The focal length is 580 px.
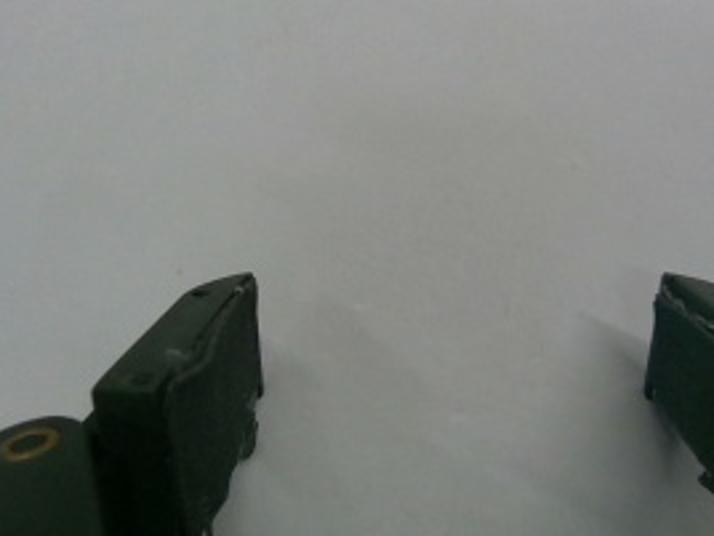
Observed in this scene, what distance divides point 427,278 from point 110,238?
0.07 metres

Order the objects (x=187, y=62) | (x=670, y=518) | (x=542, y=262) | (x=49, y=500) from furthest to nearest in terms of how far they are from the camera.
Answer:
(x=187, y=62) > (x=542, y=262) > (x=670, y=518) > (x=49, y=500)

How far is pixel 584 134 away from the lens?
0.15 metres

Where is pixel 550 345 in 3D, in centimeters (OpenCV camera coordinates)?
(4.1, 1.6, 11.9)

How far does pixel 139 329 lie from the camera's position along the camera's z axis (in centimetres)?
12.3

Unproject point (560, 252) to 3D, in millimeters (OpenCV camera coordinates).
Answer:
(47, -4, 131)

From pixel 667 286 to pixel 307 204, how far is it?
0.268ft

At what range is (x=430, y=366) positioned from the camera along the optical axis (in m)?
0.12

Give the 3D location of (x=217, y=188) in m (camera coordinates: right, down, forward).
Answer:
(-0.033, -0.019, 0.143)

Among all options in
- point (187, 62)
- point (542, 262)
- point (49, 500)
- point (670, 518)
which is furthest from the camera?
point (187, 62)

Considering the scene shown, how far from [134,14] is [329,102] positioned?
6.7 centimetres

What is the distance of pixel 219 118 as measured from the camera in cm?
15.4

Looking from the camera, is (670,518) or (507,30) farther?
(507,30)

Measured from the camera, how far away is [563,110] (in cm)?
15.3

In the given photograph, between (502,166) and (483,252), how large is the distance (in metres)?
0.03

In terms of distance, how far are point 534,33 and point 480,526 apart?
138 mm

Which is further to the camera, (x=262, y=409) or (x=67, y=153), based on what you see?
(x=67, y=153)

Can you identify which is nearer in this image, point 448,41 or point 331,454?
point 331,454

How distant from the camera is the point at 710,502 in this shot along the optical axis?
0.10 meters

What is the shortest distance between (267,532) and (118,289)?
61mm

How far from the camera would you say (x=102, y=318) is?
4.95 inches

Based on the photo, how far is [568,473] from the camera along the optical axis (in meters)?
0.11

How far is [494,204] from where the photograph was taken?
0.454 feet
